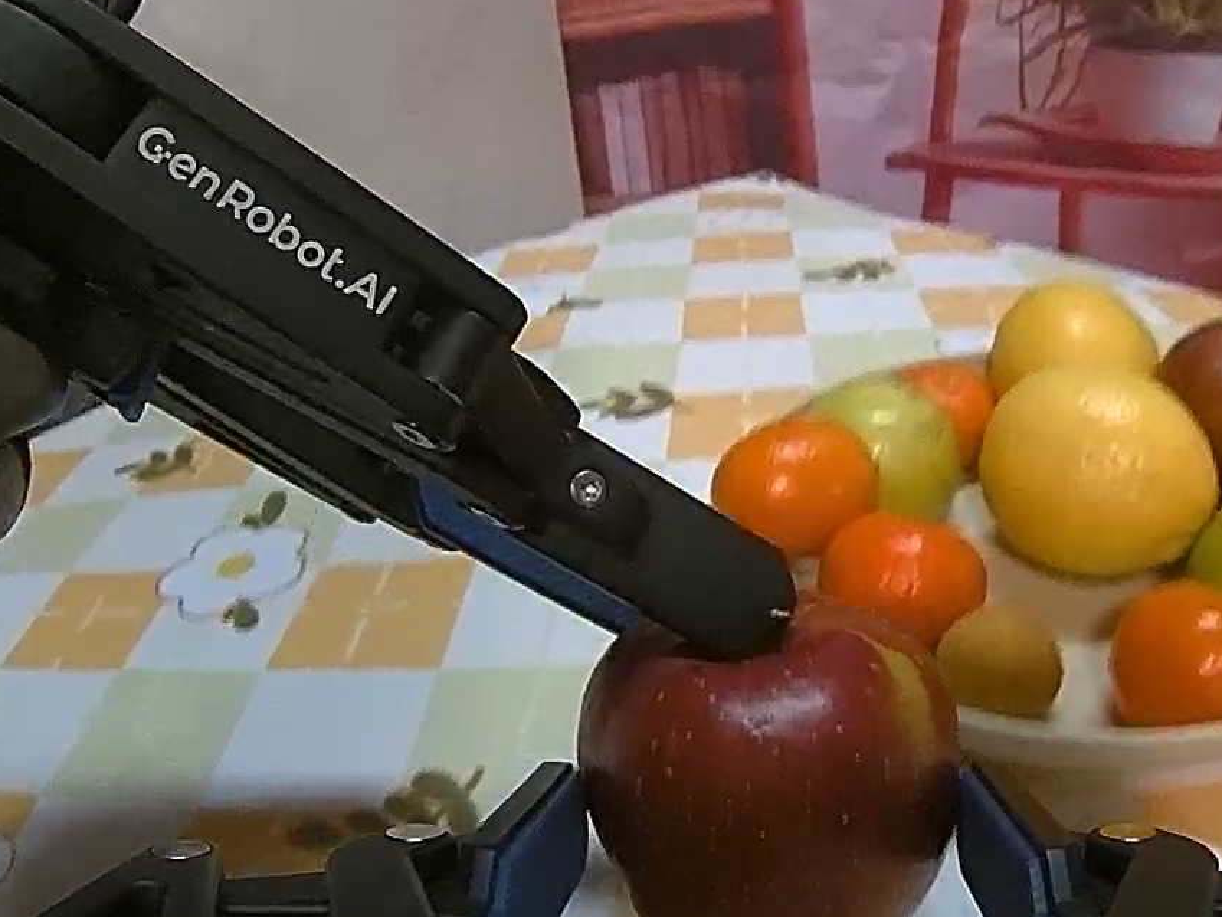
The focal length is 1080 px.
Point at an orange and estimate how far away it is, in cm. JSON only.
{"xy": [1193, 657], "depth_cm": 20.7}
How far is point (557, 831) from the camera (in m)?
0.12
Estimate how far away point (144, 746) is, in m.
0.25
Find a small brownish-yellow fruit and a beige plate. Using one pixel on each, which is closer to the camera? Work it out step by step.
Small brownish-yellow fruit: at (1002, 657), depth ~ 22.9 cm
Beige plate: at (1081, 742), depth ~ 20.1 cm
Depths: 20.1 < 22.9
Closer: beige plate
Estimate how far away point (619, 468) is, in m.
0.14
